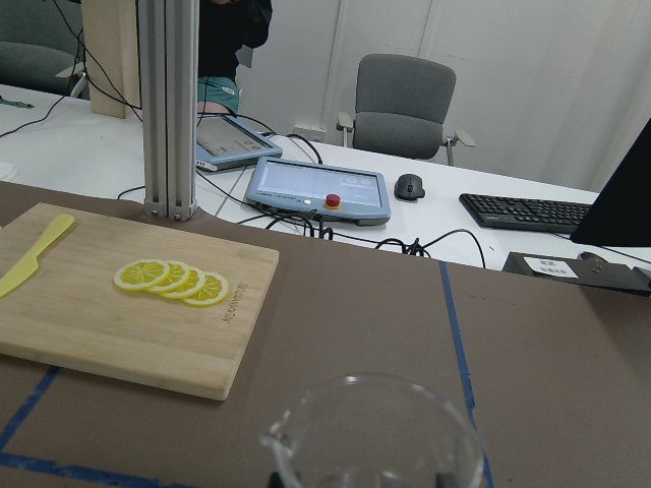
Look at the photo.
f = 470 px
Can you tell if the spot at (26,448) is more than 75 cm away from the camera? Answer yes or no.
no
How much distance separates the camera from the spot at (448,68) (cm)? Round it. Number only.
207
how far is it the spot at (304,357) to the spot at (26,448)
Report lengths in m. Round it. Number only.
0.25
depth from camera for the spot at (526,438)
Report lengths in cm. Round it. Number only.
45
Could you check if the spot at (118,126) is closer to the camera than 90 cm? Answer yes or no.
no
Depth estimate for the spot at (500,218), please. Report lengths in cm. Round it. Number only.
106
